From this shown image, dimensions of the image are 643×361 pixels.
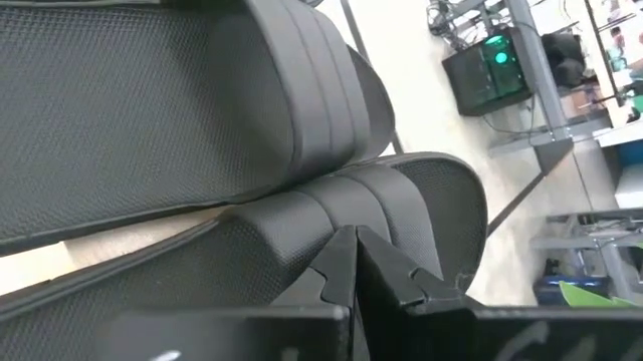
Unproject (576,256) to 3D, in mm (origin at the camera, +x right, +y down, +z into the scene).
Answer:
(2114, 619, 2724)

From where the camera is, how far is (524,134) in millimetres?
2597

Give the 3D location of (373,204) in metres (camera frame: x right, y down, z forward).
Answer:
(0.018, 0.008, 0.122)

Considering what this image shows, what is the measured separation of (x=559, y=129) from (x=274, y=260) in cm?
273.6

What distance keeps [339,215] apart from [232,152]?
5.4 centimetres

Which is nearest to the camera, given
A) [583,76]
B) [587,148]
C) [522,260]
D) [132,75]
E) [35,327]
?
[35,327]

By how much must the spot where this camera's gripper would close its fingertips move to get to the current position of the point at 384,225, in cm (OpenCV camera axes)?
(1.1, -0.3, 1.1)

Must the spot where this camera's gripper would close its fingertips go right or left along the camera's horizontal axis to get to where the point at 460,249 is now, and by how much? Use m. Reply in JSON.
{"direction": "right", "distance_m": 0.063}

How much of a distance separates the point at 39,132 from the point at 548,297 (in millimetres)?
3283

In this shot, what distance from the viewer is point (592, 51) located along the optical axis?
2.037 meters

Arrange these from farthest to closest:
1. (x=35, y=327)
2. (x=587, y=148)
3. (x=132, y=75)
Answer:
(x=587, y=148), (x=132, y=75), (x=35, y=327)

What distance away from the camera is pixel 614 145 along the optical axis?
17.340 ft

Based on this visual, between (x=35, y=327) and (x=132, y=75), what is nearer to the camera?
(x=35, y=327)

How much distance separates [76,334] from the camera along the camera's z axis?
9.5 centimetres

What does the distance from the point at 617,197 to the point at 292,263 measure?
6.489 metres

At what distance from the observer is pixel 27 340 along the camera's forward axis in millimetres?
90

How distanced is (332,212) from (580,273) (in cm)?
341.1

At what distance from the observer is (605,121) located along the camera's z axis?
2102mm

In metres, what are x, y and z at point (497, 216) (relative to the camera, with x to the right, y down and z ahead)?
(1.341, 0.260, 2.524)

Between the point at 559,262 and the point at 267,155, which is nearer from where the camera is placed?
the point at 267,155

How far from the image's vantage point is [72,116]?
11.0cm

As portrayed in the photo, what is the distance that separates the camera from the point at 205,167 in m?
0.132

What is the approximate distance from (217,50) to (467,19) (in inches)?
115.24

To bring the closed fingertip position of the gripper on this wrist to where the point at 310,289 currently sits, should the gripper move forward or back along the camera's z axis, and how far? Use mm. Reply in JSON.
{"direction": "back", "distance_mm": 44}

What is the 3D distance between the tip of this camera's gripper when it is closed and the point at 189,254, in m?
0.057

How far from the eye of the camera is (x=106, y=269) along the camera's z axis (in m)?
0.102
